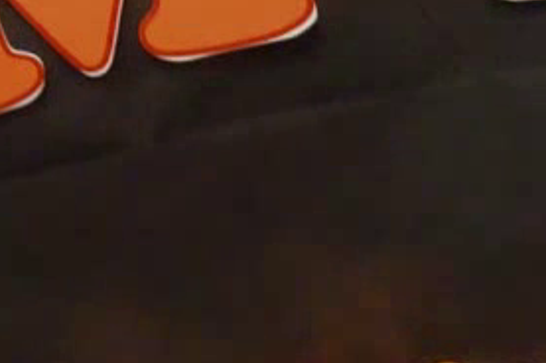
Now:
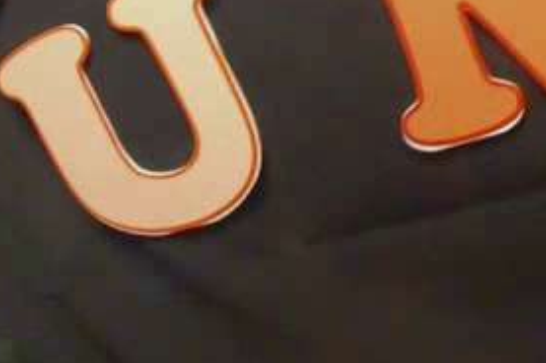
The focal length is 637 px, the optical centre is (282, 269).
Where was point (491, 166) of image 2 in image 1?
[24, 138]
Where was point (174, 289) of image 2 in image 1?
out of view
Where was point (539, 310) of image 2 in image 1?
[75, 286]
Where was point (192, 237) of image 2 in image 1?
out of view
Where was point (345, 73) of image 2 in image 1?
out of view
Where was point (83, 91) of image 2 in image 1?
out of view
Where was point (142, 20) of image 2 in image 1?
out of view
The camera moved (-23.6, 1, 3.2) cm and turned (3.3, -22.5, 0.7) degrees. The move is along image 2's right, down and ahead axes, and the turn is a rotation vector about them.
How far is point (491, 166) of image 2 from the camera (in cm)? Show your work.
In image 1: (24, 138)
Lens distortion: too large to triangulate
Depth by eye ≈ 60.0 cm
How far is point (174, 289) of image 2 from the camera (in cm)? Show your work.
In image 1: out of view, so can't triangulate
Depth by eye ≈ 79.1 cm
